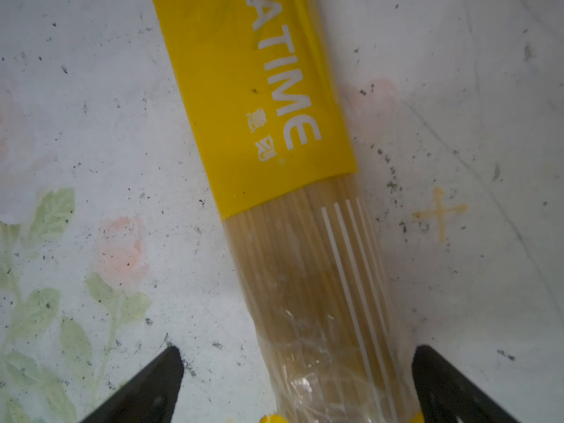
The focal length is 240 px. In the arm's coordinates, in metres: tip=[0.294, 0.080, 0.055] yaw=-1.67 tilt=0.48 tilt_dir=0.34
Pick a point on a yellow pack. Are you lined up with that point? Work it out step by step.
Yellow pack: pixel (295, 219)
Where the gripper would land: (300, 345)
Offset right in the image ≈ -0.001 m
Offset up in the image ≈ 0.052 m
Image right, in the arm's axes = (cos(yaw), sin(yaw)) = (cos(-1.67), sin(-1.67)) = (-0.099, -0.995)
Image up, in the arm's axes = (-sin(yaw), cos(yaw)) = (0.995, -0.099)
Move = offset right * image right + offset up * image up = -0.001 * (-0.099, -0.995) + 0.052 * (0.995, -0.099) = (0.052, -0.004) m
New position = tip + move = (0.294, 0.080) + (0.052, -0.004) = (0.346, 0.076) m
Length of the move = sqrt(0.052^2 + (-0.004)^2) = 0.052 m
Lined up (within 0.02 m)? 0.052 >= 0.02, so no
